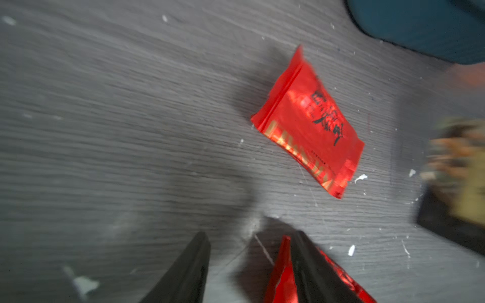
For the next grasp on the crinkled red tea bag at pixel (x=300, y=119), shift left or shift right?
right

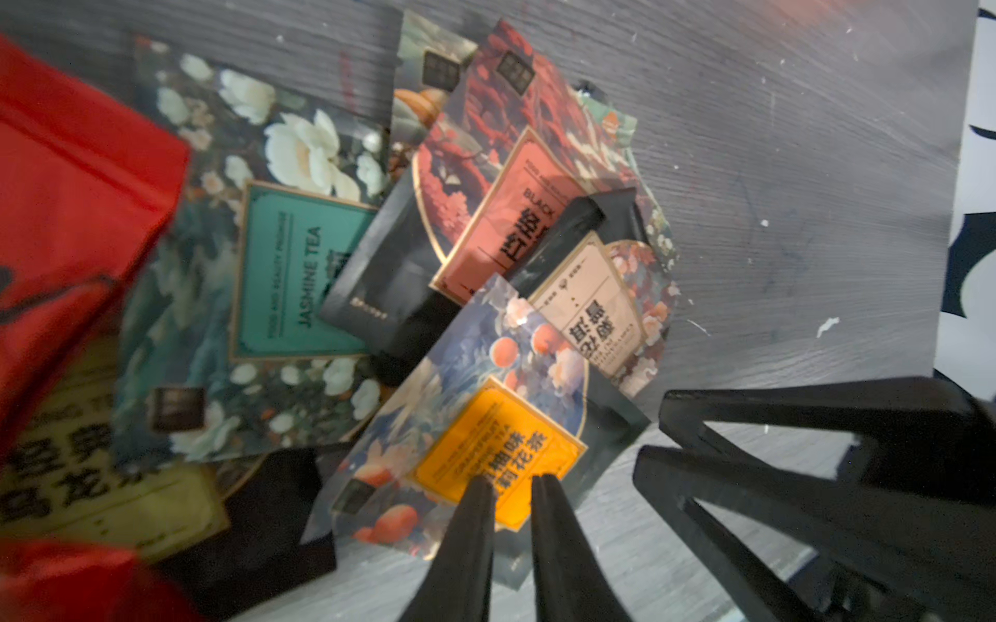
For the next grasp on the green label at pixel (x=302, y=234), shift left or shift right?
left

